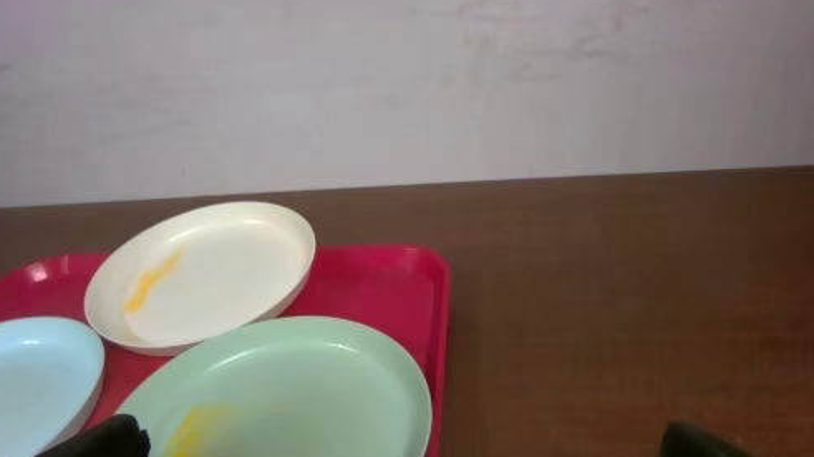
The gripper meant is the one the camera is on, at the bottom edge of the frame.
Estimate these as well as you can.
How much farther forward along the gripper's axis is the white plate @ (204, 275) than the fingertips?
Answer:
341 mm.
The gripper needs to line up with the white plate; what side-to-side move does that take?
Answer:
Something like 170 mm to the left.
